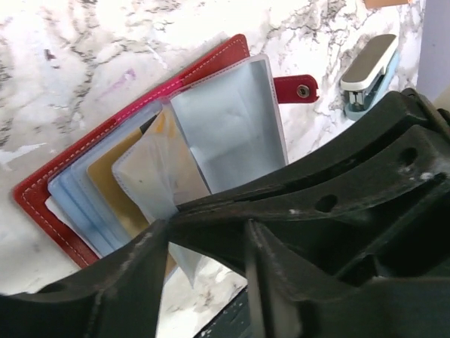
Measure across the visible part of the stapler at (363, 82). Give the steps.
Actual size ≈ 9.9 cm
Endpoints: (344, 108), (397, 39)
Size in the image = √((397 - 344)² + (108 - 39)²) = 87 px
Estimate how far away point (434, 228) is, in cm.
12.3
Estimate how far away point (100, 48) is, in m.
0.152
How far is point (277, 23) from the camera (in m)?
0.245
